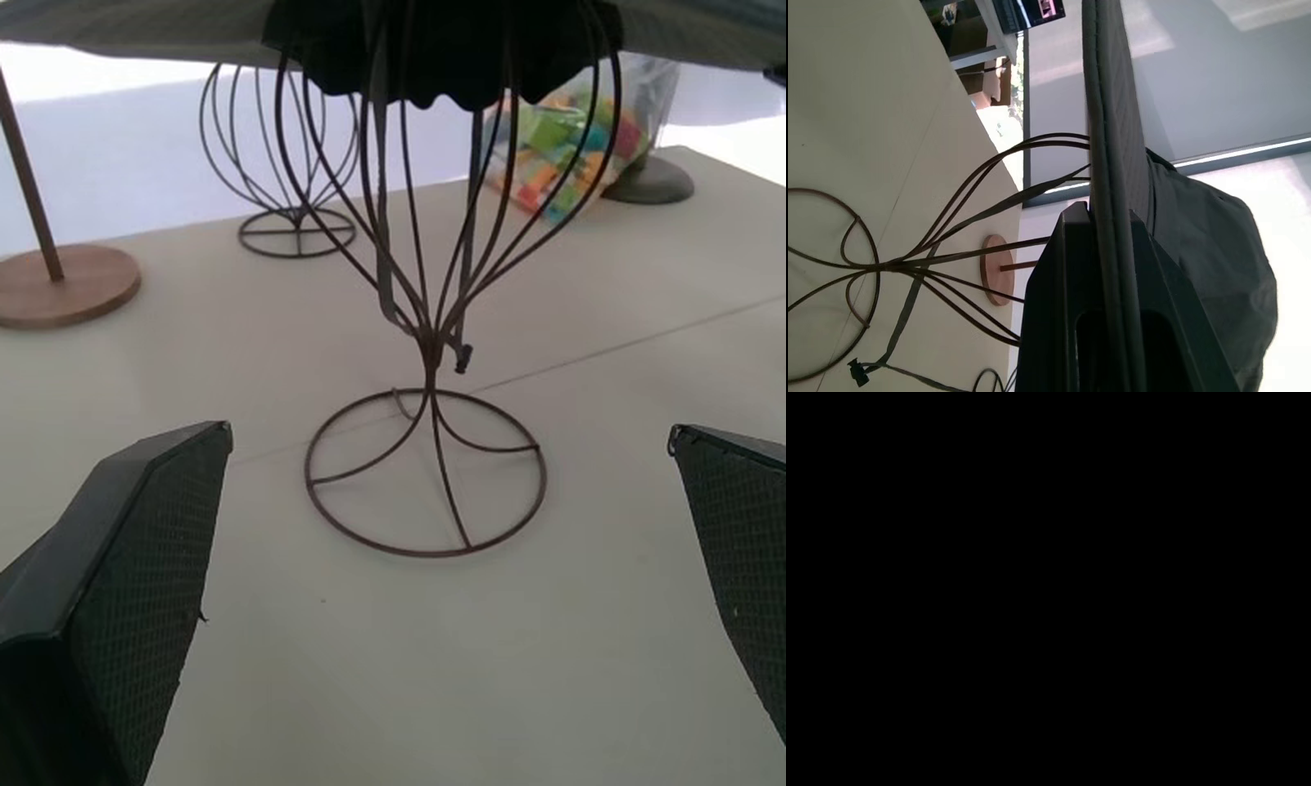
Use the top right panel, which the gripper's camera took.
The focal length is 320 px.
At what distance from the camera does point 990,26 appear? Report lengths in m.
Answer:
~1.085 m
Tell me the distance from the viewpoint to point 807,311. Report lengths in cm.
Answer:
~26.2 cm
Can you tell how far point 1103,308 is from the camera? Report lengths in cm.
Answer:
~6.1 cm
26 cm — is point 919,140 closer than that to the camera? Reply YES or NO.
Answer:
NO
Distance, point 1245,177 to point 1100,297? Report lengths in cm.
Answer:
~102.2 cm
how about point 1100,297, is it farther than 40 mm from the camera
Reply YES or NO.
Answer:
YES
